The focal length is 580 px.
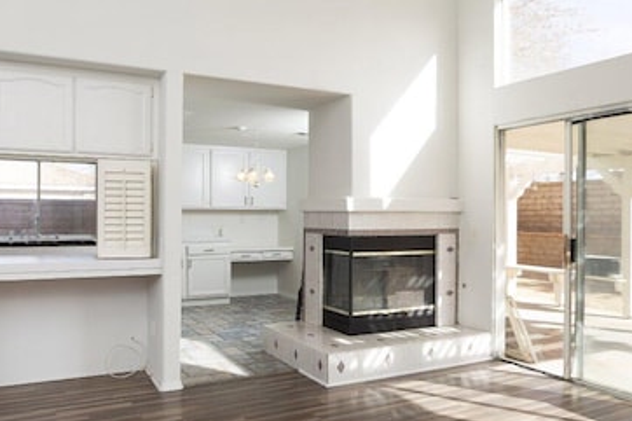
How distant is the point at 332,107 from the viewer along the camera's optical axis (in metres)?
5.28

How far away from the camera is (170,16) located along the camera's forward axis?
4223 millimetres

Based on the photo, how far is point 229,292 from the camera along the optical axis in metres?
8.14

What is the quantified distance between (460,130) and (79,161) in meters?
3.36

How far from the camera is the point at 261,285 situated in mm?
8913

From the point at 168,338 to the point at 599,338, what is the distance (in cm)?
319

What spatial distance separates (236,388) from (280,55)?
2587mm

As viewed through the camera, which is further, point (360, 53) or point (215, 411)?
point (360, 53)

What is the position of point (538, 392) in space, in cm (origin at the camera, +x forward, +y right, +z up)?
(418, 161, -131)

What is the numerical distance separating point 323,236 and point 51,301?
7.48 ft

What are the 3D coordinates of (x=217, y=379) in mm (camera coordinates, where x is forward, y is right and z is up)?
(4492, -749, -1288)

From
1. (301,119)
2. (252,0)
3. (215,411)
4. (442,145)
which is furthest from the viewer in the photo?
(301,119)

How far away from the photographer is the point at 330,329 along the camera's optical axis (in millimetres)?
5209

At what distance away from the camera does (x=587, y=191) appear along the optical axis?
4375 mm

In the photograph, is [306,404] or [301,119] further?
[301,119]

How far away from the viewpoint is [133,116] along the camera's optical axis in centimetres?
435

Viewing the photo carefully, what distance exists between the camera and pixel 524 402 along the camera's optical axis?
13.0 ft

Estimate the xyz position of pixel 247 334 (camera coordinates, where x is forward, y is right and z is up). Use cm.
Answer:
(609, -71, -128)

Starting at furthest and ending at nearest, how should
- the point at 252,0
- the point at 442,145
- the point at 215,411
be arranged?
the point at 442,145
the point at 252,0
the point at 215,411

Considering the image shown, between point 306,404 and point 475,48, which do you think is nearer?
point 306,404

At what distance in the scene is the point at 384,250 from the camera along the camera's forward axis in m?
5.06

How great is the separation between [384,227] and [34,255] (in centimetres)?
277

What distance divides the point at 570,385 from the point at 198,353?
311 cm
